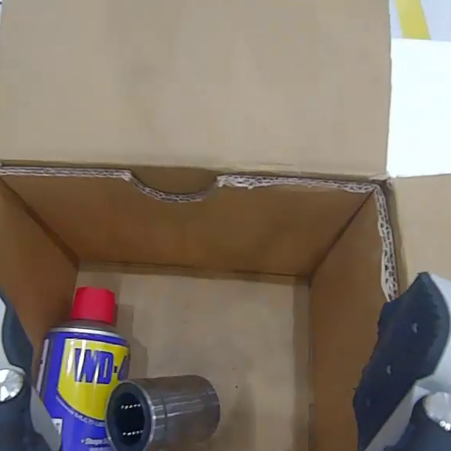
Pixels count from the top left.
Question: Determine whether the dull grey metal sleeve is wider than 2.5 cm. Reply YES or NO.
Answer: YES.

Question: Now determine: the plain brown cardboard box or the blue-and-yellow spray can, which is farther from the camera?
Answer: The blue-and-yellow spray can.

Question: what is distance of the dull grey metal sleeve to the camera
Answer: 23.9 cm.

